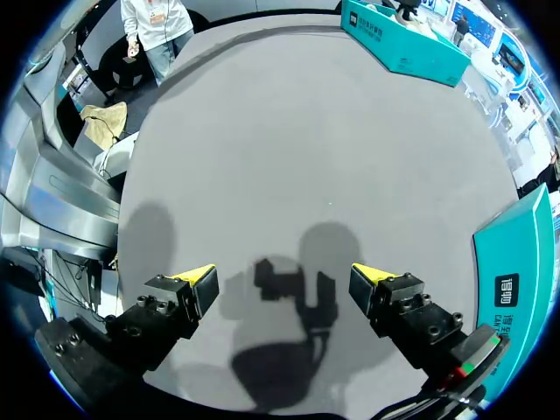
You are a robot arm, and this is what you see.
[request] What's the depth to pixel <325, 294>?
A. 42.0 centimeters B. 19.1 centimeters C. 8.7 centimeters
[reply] B. 19.1 centimeters
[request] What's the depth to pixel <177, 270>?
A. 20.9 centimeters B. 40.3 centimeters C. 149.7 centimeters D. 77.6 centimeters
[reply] A. 20.9 centimeters
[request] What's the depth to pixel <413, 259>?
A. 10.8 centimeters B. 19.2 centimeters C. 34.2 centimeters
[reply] B. 19.2 centimeters
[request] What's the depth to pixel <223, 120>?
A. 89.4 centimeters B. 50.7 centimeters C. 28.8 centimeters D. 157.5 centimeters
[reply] C. 28.8 centimeters
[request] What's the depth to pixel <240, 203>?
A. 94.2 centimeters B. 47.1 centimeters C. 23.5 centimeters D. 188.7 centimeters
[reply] C. 23.5 centimeters
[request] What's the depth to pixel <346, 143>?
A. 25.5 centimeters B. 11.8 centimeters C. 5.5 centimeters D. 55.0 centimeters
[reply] A. 25.5 centimeters
